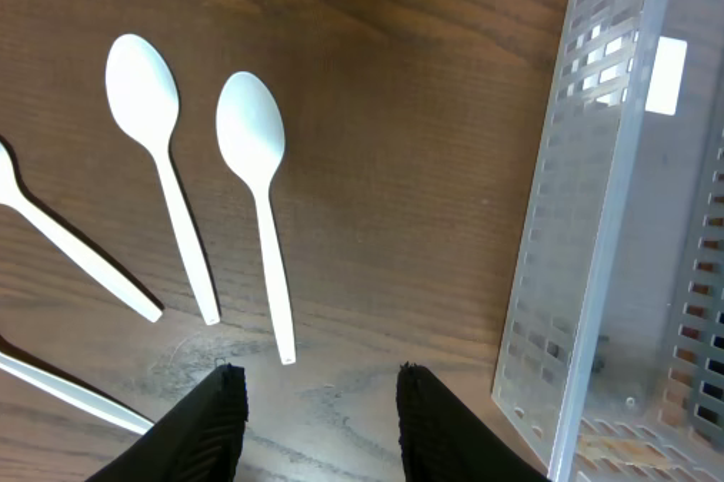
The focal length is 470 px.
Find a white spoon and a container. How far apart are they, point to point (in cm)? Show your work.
White spoon: pixel (250, 127), depth ~ 26.5 cm
Container: pixel (631, 381), depth ~ 29.0 cm
Gap across the image ~ 28.3 cm
Depth gap = 29.0 - 26.5 = 2.5 cm
Distance = sqrt(gap across the image**2 + depth gap**2) = sqrt(28.3**2 + 2.5**2) = 28.4 cm
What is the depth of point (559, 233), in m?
0.236
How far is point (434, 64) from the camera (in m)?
0.273
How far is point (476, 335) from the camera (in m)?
0.282
